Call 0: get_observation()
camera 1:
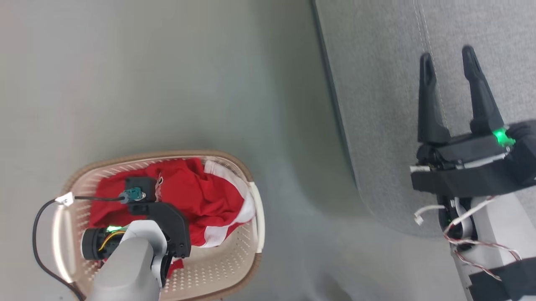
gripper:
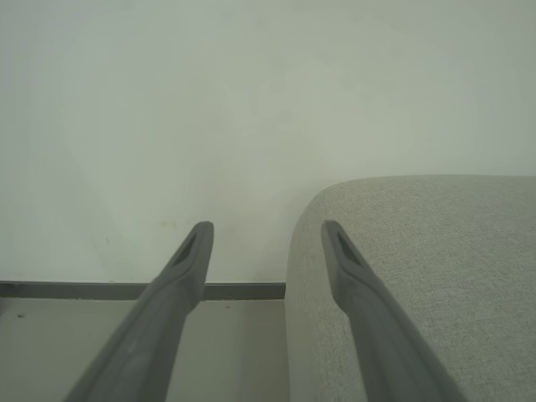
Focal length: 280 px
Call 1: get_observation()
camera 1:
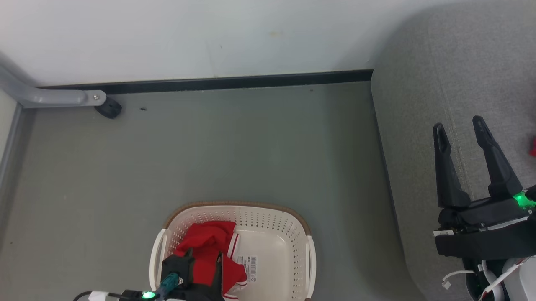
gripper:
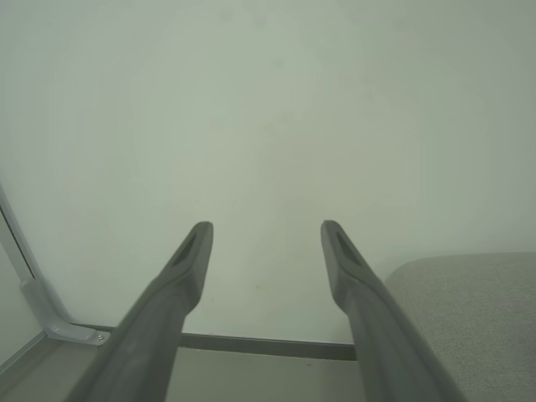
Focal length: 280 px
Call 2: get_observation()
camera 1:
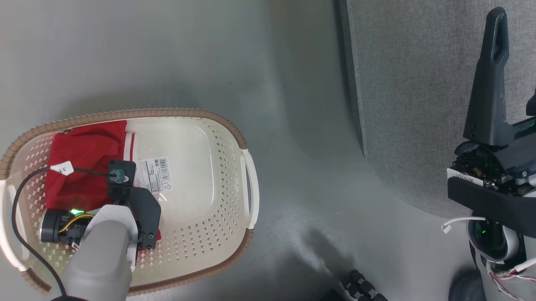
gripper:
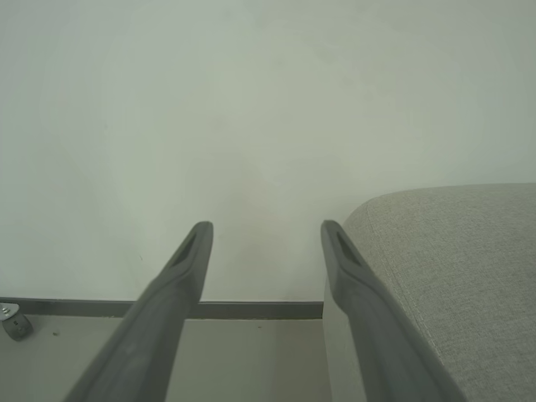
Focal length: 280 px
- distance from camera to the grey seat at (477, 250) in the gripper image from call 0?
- about 22 cm
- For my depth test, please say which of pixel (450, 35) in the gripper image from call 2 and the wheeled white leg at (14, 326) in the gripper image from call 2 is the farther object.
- the wheeled white leg at (14, 326) in the gripper image from call 2
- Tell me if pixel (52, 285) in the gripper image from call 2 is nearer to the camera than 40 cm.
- no
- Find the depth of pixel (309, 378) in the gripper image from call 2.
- about 46 cm
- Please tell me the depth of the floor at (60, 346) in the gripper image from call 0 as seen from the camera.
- about 52 cm
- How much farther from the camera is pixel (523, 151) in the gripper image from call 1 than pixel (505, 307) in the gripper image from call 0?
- 23 cm
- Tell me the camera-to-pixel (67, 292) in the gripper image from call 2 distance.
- about 60 cm
